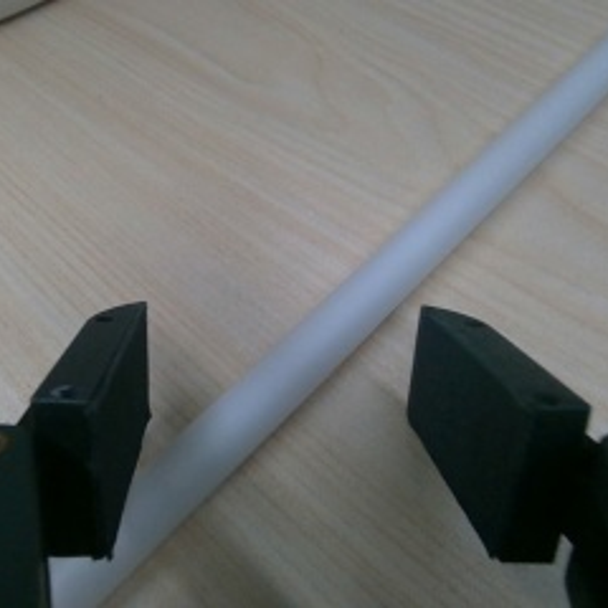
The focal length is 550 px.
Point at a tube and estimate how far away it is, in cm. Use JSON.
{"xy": [178, 482], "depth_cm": 9.8}
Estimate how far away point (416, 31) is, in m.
0.17
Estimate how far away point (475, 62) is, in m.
0.16
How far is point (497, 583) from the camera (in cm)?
9.3
